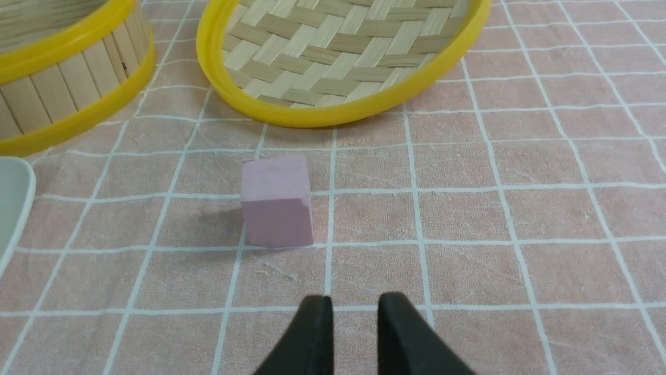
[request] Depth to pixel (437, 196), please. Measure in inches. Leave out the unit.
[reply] 12.3
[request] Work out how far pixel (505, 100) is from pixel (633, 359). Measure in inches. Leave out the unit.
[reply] 7.9
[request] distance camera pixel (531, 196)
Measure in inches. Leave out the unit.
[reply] 12.1
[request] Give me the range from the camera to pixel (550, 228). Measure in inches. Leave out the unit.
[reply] 11.4
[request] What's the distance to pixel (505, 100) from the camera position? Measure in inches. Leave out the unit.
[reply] 14.9
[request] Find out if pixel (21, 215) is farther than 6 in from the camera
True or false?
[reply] True.
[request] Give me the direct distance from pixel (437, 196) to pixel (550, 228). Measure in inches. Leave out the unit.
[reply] 2.5
